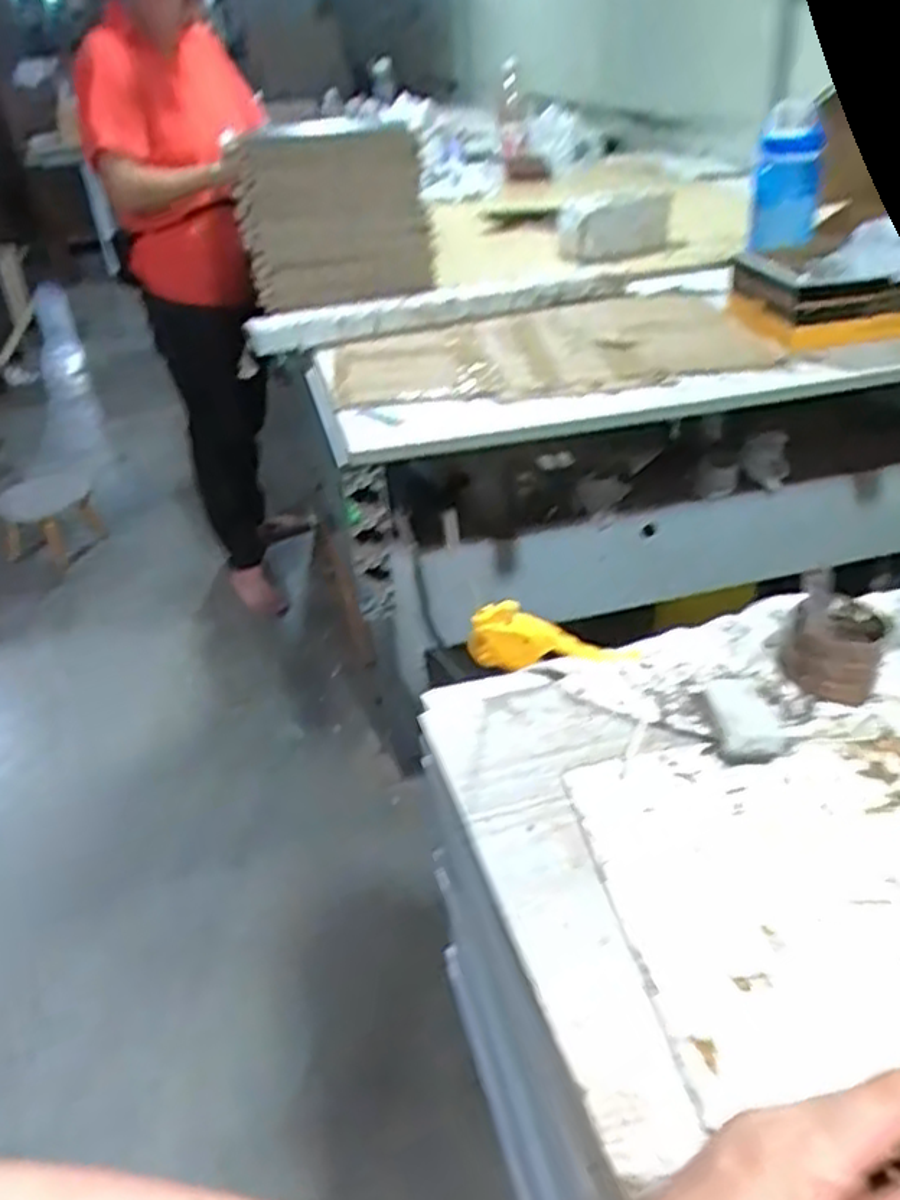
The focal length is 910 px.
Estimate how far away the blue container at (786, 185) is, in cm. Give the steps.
Edges: (797, 100), (778, 249)
Real span ≈ 22.4 cm
Span in the image = √((797 − 778)² + (249 − 100)²) = 150 px
Distance = focal length × real span ÷ span in the image = 910 × 22.4 ÷ 150 = 135.9 cm
